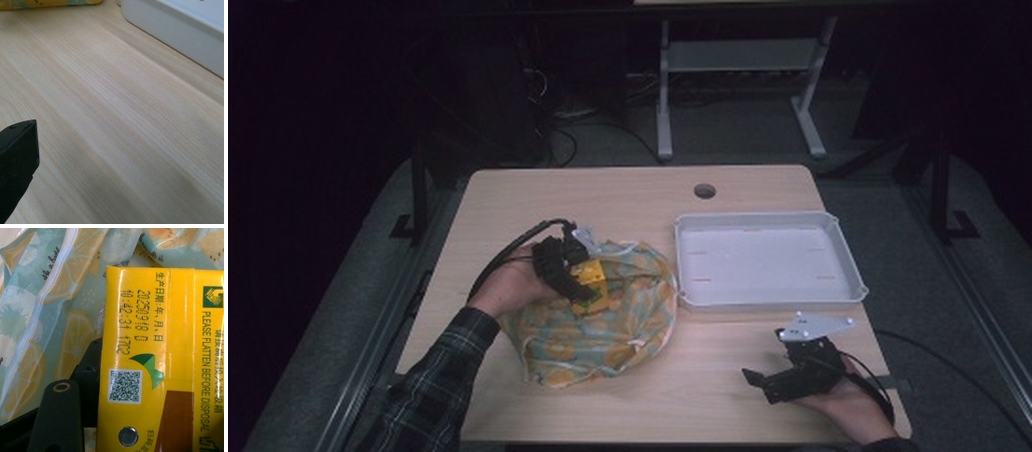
Measured from the camera, is the yellow drink carton located at (160, 349) farther than the point at (16, 370)?

No.

Estimate the camera's range to the point at (33, 401).

Roughly 3.7 in.

whats closer to the camera the point at (15, 342) or the point at (168, 333)

The point at (168, 333).

The point at (172, 415) and the point at (89, 306): which one is nearer to the camera?

The point at (172, 415).

Next, the distance between the point at (67, 254) and the point at (33, 401).

Roughly 2.8 in.

How far does the camera sit from the point at (67, 254)?

Roughly 3.9 in.

